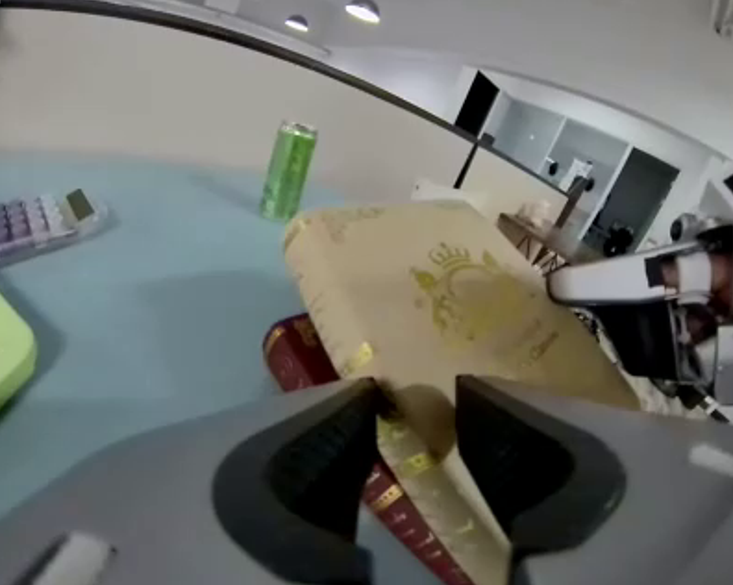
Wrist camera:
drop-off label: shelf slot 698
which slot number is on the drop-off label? The drop-off label says slot 698.
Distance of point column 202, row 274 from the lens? 10.9 inches
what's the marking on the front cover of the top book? gold crown and crest design
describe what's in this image A wrist camera view shows a gripper at two stacked books on a blue surface, with a can and a keypad-like item nearby and another robot arm at the right.
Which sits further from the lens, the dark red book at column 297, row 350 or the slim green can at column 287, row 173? the slim green can
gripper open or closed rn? partly open
